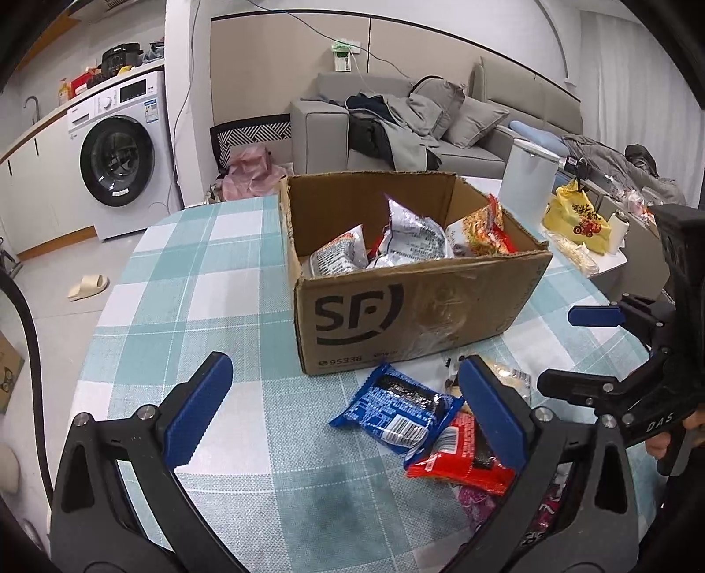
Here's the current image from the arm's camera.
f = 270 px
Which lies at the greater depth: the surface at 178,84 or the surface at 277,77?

The surface at 277,77

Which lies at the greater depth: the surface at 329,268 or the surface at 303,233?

The surface at 303,233

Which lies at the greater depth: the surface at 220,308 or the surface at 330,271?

The surface at 220,308

